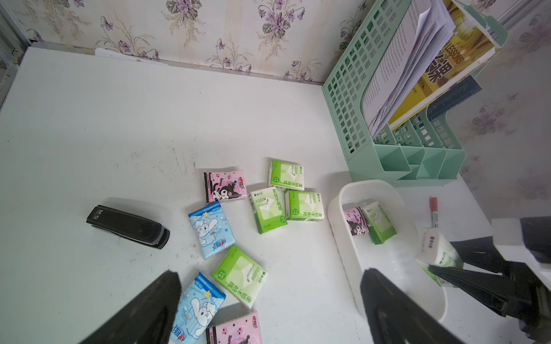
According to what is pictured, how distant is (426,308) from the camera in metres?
0.353

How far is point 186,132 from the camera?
408 millimetres

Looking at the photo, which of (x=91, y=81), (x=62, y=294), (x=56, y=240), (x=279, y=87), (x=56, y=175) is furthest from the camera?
(x=279, y=87)

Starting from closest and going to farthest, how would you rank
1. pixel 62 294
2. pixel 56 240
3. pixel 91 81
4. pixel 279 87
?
pixel 62 294
pixel 56 240
pixel 91 81
pixel 279 87

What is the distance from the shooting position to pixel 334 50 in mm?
574

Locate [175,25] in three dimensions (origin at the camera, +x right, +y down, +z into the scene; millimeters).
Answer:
(-222, -309, 443)

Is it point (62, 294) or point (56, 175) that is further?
point (56, 175)

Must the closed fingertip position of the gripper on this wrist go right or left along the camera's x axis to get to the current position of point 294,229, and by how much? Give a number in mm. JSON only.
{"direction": "right", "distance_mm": 43}

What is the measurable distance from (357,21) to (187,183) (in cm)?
57.5

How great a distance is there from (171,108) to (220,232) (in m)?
0.278

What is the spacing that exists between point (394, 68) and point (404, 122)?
7.56 inches

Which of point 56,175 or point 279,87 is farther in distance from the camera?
point 279,87

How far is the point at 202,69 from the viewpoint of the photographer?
0.513 m

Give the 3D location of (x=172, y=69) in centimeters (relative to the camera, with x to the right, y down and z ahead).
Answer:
(-24.1, -22.7, 46.8)

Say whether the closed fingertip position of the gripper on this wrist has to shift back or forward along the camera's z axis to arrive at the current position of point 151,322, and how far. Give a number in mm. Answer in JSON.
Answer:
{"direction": "back", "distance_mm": 21}

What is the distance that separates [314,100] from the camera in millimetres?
576

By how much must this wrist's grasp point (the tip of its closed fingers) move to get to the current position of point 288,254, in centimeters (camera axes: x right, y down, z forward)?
(3.0, 9.8, 26.6)

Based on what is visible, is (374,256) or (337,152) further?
(337,152)

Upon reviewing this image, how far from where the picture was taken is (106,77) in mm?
408

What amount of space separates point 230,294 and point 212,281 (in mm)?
35

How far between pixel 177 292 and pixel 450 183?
2.550 ft

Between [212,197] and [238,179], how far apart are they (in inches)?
2.18

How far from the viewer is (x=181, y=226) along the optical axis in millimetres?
330

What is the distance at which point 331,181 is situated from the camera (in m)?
0.464

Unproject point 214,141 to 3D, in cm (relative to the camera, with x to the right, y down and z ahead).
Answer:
(-12.5, -5.6, 41.7)

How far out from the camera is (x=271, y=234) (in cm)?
36.8

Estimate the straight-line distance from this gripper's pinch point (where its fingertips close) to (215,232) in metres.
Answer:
0.244
